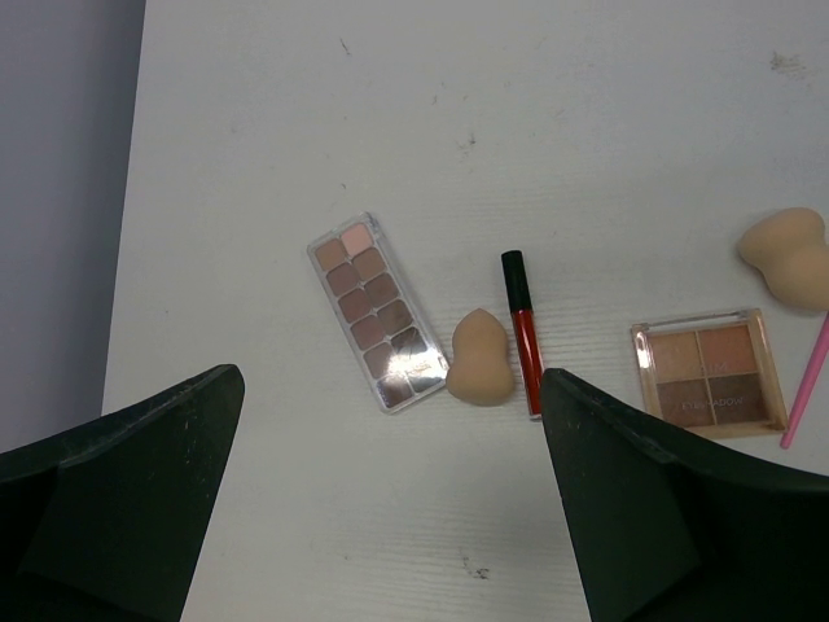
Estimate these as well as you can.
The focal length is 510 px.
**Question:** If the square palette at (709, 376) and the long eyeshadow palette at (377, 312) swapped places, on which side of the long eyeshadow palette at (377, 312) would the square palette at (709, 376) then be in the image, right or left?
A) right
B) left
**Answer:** B) left

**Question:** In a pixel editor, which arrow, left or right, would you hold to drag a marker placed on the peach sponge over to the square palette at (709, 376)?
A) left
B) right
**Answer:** B) right

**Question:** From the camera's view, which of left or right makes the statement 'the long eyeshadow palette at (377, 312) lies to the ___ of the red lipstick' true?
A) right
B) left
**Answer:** B) left

